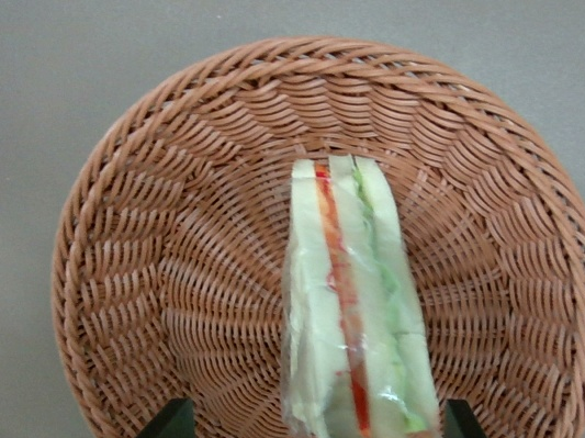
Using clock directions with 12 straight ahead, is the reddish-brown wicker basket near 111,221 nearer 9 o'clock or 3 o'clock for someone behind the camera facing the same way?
9 o'clock
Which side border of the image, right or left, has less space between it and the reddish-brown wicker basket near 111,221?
left
